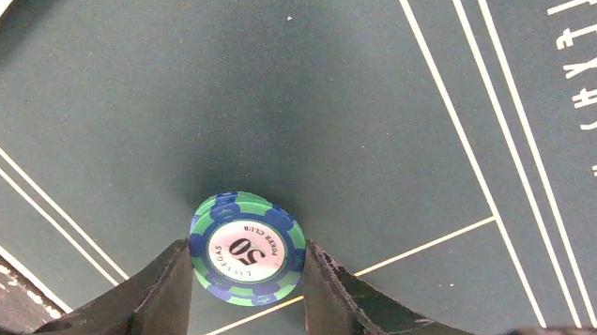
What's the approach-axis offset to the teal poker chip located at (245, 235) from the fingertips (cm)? 0.9
